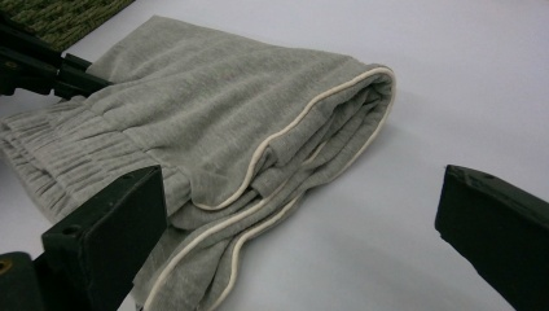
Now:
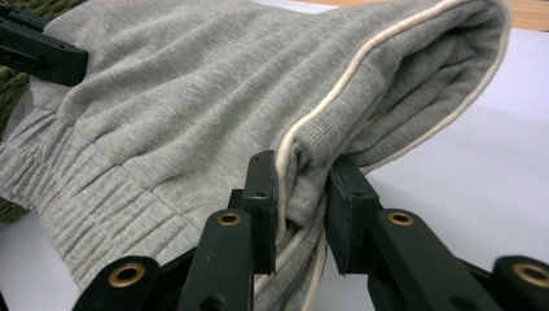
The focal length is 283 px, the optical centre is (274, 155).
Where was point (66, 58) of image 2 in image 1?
moved
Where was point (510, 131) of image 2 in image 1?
[443, 104]
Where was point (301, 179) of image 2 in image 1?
moved
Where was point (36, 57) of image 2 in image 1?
moved
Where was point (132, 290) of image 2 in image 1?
on the gripper
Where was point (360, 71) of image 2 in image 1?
moved
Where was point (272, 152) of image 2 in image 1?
moved
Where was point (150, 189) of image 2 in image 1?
moved
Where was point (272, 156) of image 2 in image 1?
moved
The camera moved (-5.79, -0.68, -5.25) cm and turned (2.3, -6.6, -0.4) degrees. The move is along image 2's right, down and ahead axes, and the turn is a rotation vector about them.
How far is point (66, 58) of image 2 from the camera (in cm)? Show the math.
In image 1: it moved, so can't triangulate
Estimated depth: about 15.4 cm
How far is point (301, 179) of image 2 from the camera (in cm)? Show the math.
In image 1: it moved, so can't triangulate
Estimated depth: about 8.4 cm
